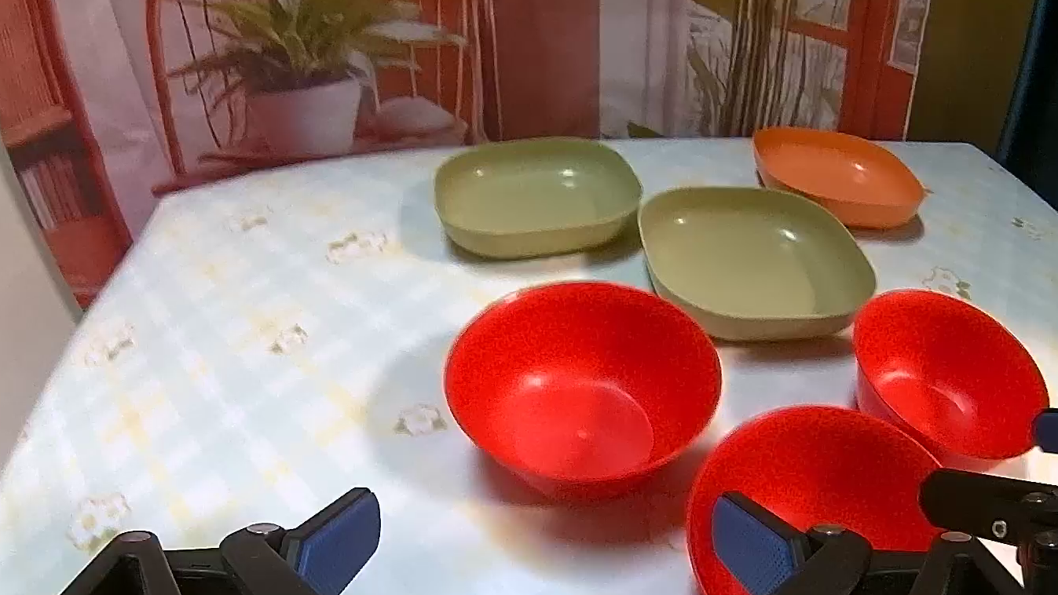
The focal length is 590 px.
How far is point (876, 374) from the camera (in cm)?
28.3
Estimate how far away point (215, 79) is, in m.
0.537
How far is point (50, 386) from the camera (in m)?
0.318
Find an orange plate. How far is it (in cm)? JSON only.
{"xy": [857, 180], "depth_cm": 45.1}
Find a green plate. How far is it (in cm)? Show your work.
Location: (525, 197)
Edge pixels: (436, 208), (640, 185)
Size in the image = √((640 − 436)² + (208 − 185)²) = 205 px
Real size ≈ 14.6 cm
Depth = focal length × real size ÷ size in the image = 590 × 14.6 ÷ 205 = 42.0 cm
